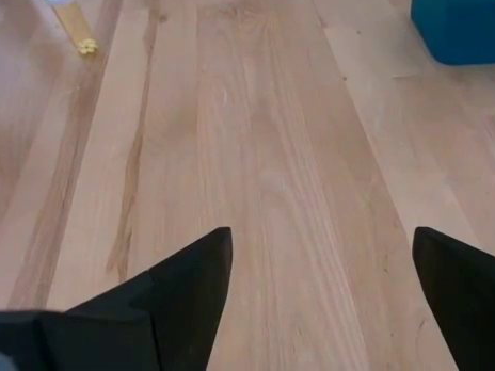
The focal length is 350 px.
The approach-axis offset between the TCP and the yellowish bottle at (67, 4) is 26 cm.
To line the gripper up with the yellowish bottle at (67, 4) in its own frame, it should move 22 cm left and 10 cm up.
